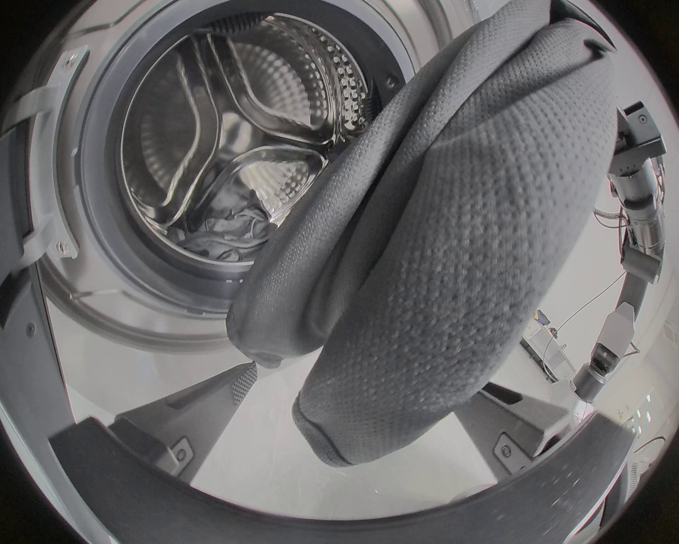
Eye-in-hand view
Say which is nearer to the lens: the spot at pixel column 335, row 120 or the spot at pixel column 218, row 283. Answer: The spot at pixel column 218, row 283
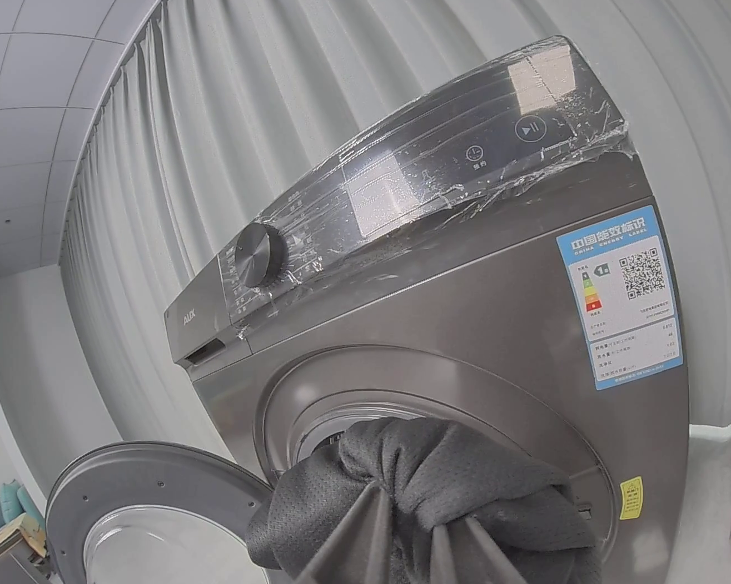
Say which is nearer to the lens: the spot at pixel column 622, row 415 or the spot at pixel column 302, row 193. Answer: The spot at pixel column 622, row 415
